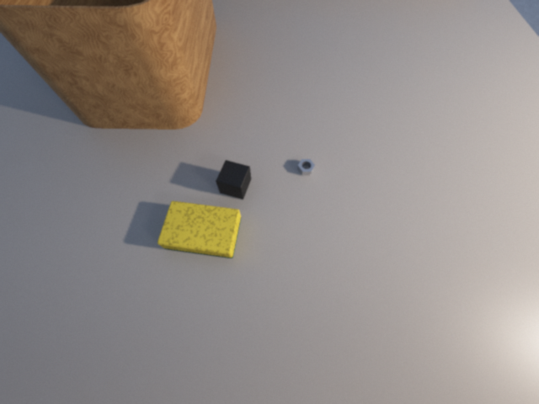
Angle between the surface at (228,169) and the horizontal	0 degrees
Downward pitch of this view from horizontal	64 degrees
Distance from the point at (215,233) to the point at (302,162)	193 mm
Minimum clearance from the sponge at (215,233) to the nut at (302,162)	129 mm
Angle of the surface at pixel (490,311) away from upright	90 degrees
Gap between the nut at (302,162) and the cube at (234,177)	83 mm
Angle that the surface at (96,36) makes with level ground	90 degrees
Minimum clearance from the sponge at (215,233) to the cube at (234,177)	29 mm
